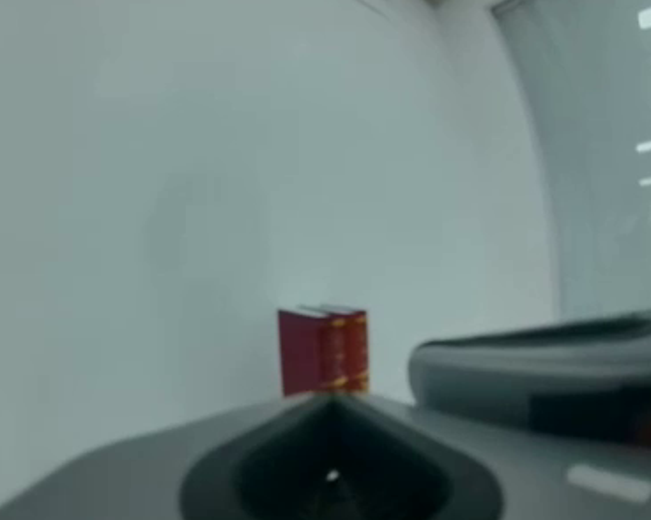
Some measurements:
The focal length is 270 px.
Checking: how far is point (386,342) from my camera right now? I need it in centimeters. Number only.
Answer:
68.6
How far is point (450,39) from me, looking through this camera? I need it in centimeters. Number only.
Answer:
110.2
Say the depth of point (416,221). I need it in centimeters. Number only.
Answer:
79.3
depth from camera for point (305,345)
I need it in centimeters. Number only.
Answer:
42.2
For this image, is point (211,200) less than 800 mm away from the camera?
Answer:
yep
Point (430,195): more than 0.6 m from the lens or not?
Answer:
yep
